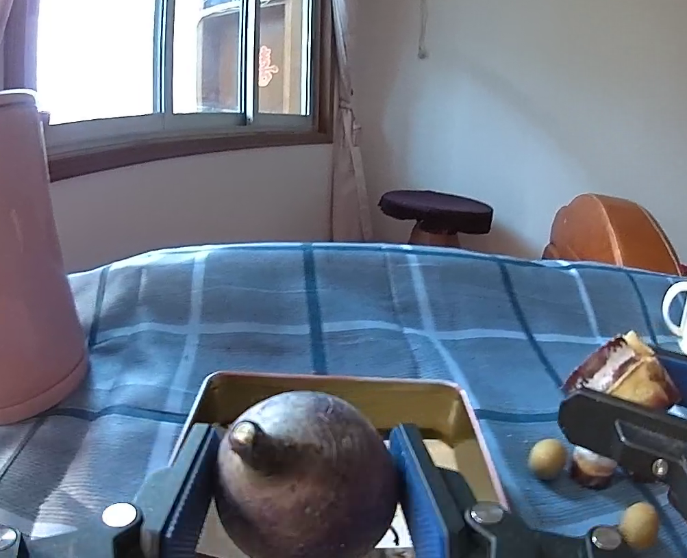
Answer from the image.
nearer the camera, pixel (517, 307) or the round dark purple fruit at pixel (306, 492) ... the round dark purple fruit at pixel (306, 492)
farther one between pixel (43, 515) and pixel (235, 333) ... pixel (235, 333)
Euclidean the round dark purple fruit at pixel (306, 492)–pixel (27, 311) ... 26.1 centimeters
